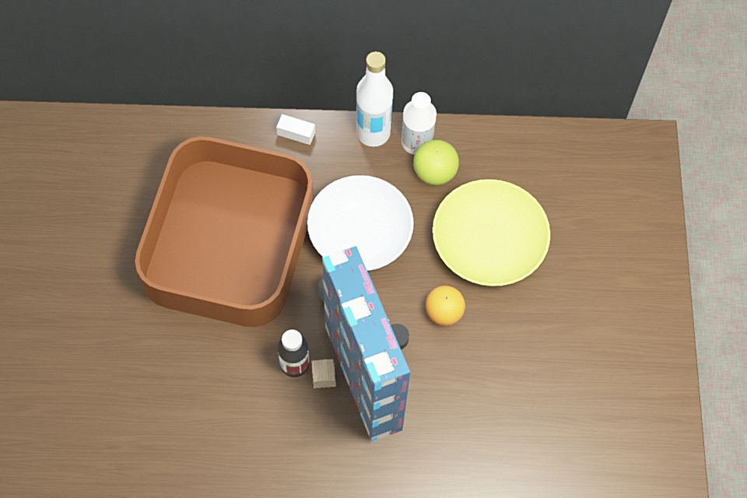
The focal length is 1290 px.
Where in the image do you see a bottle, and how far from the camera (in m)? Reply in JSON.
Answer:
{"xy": [293, 354], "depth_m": 2.003}

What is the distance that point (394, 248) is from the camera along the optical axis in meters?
2.160

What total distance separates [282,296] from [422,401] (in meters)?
0.283

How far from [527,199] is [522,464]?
1.468ft

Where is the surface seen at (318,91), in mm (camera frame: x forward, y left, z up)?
(2723, 116, 333)

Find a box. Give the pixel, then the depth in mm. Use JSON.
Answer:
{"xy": [365, 343], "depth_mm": 1809}

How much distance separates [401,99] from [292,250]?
752 mm

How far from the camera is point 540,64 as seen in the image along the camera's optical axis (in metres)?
2.608

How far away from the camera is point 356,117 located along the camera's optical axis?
222.1 centimetres

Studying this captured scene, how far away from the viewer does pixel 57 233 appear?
2183mm

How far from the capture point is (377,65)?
2.061m

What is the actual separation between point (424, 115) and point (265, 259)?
35.9 centimetres

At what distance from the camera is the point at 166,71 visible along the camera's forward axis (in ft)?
8.751

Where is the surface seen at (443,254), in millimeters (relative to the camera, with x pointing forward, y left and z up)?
(2138, -115, -8)

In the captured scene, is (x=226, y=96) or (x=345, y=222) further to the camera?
(x=226, y=96)

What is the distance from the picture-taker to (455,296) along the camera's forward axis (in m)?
2.087

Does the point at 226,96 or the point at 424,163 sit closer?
the point at 424,163

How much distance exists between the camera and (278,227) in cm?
219.1
